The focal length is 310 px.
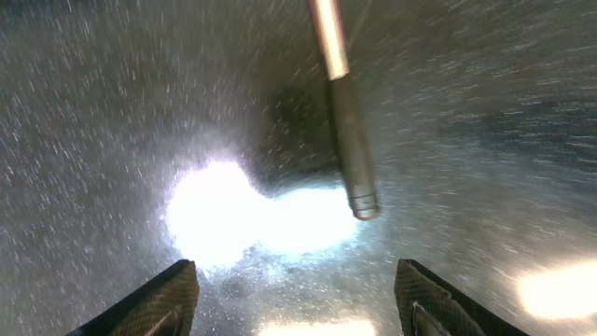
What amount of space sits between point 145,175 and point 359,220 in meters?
0.135

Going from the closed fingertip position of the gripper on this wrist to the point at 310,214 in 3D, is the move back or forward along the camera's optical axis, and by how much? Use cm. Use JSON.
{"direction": "forward", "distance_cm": 9.3}

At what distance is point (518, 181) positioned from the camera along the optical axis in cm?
19.2

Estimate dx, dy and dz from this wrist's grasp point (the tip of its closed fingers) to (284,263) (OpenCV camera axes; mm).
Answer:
(-8, 29, 97)

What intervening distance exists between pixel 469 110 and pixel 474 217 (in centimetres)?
6.8

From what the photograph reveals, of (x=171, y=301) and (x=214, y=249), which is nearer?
(x=171, y=301)

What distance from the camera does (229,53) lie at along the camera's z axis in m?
0.176

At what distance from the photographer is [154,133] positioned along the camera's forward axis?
0.181m

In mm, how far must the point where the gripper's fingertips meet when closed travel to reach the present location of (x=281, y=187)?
92

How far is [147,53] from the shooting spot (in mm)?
174

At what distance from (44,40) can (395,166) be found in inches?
8.57

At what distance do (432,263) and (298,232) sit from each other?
90 millimetres

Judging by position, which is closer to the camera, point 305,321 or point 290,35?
point 290,35

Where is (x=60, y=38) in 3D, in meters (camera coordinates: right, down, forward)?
(-0.135, -0.075, 0.173)

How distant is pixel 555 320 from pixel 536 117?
0.141 m

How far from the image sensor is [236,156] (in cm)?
18.5

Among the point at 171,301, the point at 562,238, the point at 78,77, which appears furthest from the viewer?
the point at 562,238

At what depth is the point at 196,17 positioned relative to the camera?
0.564 feet

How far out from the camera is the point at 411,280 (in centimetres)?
8.0

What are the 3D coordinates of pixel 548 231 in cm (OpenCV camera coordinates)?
(16.4, 3.9, 19.8)

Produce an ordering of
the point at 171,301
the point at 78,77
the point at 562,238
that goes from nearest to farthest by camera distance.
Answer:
the point at 171,301 → the point at 78,77 → the point at 562,238

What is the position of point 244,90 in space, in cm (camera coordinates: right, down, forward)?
(-3.0, -4.8, 18.0)

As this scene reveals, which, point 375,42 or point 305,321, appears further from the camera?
point 305,321

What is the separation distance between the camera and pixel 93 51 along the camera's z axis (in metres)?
0.174

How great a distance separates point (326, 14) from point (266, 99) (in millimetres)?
59

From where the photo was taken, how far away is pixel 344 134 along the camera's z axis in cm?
18.2

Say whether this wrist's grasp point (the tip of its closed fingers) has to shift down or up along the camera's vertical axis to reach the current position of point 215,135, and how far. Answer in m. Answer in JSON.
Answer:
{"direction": "up", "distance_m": 0.052}
